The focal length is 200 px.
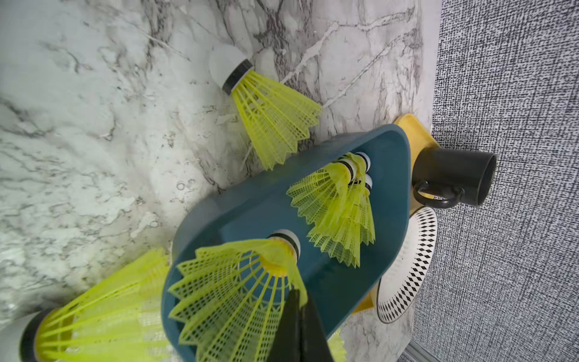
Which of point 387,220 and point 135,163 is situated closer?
point 135,163

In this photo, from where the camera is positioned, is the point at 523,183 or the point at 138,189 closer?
the point at 138,189

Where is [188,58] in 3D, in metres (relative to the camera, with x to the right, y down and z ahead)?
(-0.071, -0.080, 0.136)

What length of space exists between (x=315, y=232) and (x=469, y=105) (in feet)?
1.223

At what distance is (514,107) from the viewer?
13.02 inches

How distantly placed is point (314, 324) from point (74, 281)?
155 millimetres

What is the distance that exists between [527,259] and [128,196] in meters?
0.607

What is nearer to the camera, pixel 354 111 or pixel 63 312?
pixel 63 312

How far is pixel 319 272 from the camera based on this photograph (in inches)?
9.68

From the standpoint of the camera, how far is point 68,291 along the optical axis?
0.125 metres

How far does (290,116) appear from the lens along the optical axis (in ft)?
0.455

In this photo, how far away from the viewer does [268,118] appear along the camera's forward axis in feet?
0.454

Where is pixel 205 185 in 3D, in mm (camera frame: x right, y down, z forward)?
(-71, 1, 160)

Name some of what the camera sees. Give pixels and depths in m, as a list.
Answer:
- lone shuttlecock [266, 106]: 0.139 m

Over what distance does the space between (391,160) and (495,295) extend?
1.516 feet

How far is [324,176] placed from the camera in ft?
0.678

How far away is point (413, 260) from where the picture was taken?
415 mm

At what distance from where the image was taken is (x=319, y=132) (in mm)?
217
